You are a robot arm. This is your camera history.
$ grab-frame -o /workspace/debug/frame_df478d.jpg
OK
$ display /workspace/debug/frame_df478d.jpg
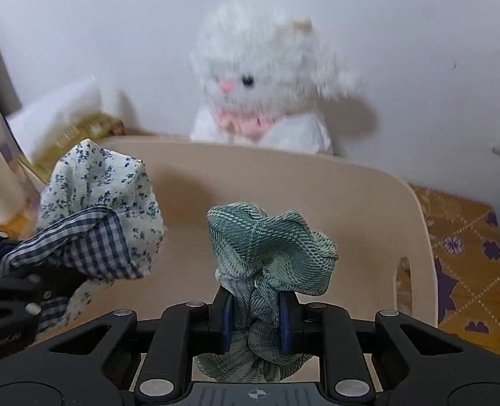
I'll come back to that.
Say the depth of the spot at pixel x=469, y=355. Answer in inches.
2.3 inches.
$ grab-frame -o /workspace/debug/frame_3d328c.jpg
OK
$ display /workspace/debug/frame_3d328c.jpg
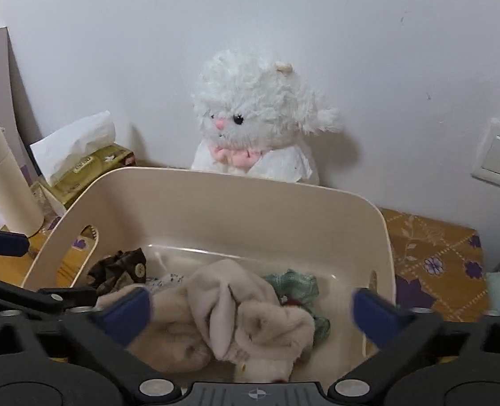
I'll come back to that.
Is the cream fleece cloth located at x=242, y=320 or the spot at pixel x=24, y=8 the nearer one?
The cream fleece cloth located at x=242, y=320.
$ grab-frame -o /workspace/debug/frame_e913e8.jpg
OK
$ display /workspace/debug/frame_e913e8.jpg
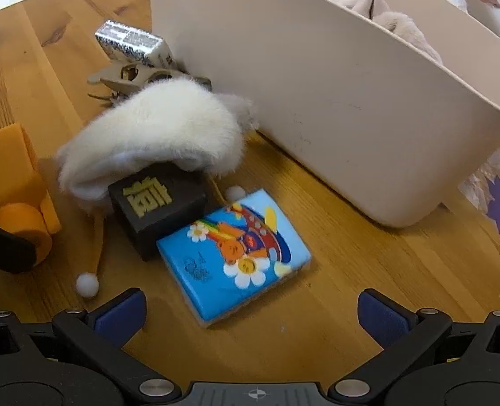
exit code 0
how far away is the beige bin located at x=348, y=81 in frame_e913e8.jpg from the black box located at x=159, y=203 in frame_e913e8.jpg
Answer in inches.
4.3 inches.
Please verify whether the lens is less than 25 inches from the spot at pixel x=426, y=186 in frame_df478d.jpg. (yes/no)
Yes.
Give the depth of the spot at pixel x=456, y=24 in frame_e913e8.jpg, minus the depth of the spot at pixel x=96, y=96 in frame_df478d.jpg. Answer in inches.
-6.0 inches.
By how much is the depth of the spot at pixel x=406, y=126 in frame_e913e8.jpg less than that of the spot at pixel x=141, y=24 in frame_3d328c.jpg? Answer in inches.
9.2 inches.
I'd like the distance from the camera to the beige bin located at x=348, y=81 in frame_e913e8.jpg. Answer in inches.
6.0 inches.
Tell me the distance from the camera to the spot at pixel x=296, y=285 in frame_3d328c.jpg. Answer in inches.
12.2 inches.
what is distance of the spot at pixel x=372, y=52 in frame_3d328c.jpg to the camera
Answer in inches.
12.8 inches.
